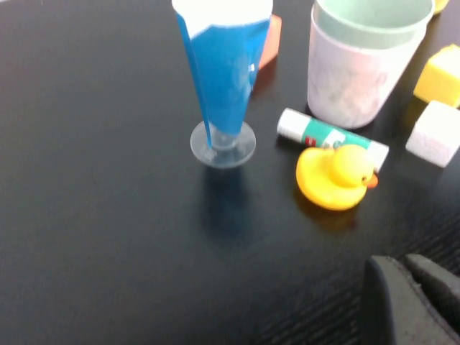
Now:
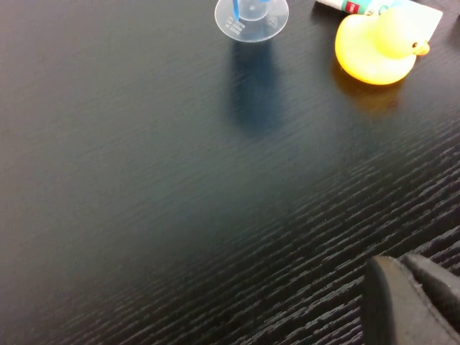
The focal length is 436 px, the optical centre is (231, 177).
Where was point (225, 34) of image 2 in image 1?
[199, 160]
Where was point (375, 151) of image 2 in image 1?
[334, 271]
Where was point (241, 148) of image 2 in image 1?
[211, 265]
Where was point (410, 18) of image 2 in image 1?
[358, 156]
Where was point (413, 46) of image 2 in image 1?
[363, 179]
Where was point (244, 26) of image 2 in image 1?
[216, 154]
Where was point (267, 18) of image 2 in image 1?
[236, 147]
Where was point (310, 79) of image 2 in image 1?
[275, 202]
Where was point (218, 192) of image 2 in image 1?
[188, 309]
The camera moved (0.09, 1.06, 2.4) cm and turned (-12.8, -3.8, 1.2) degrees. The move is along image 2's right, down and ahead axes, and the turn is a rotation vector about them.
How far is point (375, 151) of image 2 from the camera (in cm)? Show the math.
In image 1: (334, 271)
Lens distortion: small
Corrected for the turn = (334, 271) rotated by (12.8, 3.8, -1.2) degrees = (363, 170)
Disparity in y = 170 - 151 = 19 px
Pixels from centre = 170 - 177 = -7 px
Depth = (focal length · move down - pixels from centre · move ahead) / disparity = (436 · 1.06 - (-7) · 2.4) / 19 = (462.16 - (-16.8)) / 19 = 478.96 / 19 = 25.2 cm
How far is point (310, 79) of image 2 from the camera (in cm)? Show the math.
In image 1: (275, 202)
Lens distortion: small
Corrected for the turn = (275, 202) rotated by (12.8, 3.8, -1.2) degrees = (305, 102)
Disparity in y = 102 - 79 = 23 px
Pixels from centre = 102 - 177 = -75 px
Depth = (focal length · move down - pixels from centre · move ahead) / disparity = (436 · 1.06 - (-75) · 2.4) / 23 = (462.16 - (-180)) / 23 = 642.16 / 23 = 27.9 cm
